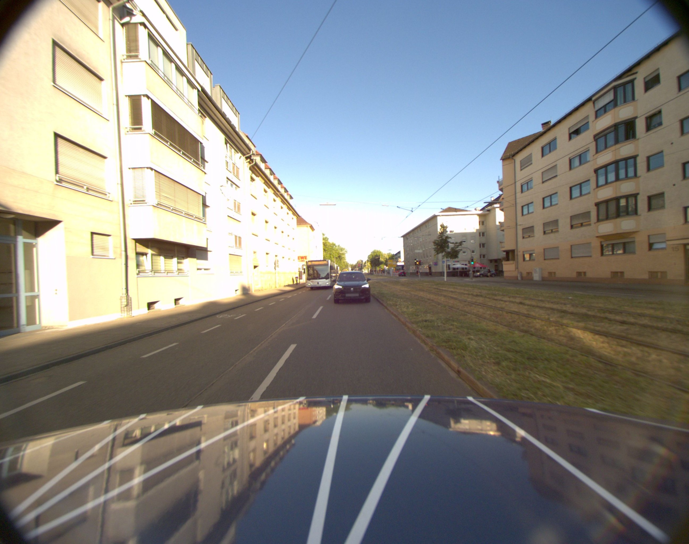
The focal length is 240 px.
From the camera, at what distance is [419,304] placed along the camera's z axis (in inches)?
490

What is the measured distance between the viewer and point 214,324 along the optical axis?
28.2 feet

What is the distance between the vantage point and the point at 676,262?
15523 millimetres

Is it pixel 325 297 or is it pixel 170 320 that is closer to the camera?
pixel 170 320

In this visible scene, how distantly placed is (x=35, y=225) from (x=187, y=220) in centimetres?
478

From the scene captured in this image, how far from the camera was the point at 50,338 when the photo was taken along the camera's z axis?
652 cm

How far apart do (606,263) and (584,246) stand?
255 centimetres

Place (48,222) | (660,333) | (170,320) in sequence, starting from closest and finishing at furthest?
1. (660,333)
2. (48,222)
3. (170,320)

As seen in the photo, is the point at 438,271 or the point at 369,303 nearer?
the point at 369,303

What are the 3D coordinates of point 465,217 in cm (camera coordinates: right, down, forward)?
(2846, -1351, 5738)

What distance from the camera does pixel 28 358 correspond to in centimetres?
507

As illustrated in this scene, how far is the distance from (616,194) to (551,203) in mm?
7204

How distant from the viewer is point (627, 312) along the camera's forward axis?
27.7 feet

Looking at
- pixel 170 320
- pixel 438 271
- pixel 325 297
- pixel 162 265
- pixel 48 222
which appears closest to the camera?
pixel 48 222

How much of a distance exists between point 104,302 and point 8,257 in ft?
8.35

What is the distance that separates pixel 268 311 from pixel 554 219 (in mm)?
29399

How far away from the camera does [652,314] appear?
8.01 m

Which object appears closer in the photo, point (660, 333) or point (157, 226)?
point (660, 333)

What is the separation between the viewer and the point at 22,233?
7.09 m

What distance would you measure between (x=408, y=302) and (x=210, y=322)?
9151 millimetres

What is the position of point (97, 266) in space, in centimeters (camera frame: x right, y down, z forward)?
(-826, -27, 805)

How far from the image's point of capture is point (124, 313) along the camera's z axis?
8.89m

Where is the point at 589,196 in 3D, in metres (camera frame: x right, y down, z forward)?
(21.22, -6.80, 21.03)
